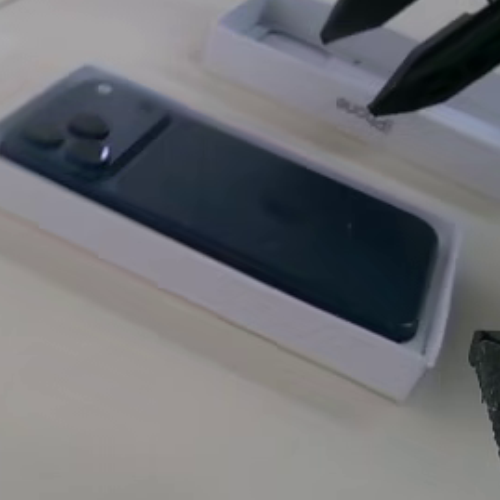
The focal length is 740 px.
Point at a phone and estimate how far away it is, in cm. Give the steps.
Position in the image: (326, 242)
Edge pixels: (32, 108), (426, 288)
Size in pixels = sqrt((426 - 32)^2 + (288 - 108)^2) = 433 px
Actual size ≈ 15.4 cm
Distance = focal length * actual size / size in pixels = 740 * 15.4 / 433 = 26.3 cm
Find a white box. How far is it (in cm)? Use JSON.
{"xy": [387, 367], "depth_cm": 23.3}
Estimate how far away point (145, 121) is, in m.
0.279
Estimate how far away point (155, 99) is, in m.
0.296
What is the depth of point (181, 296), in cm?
25.1
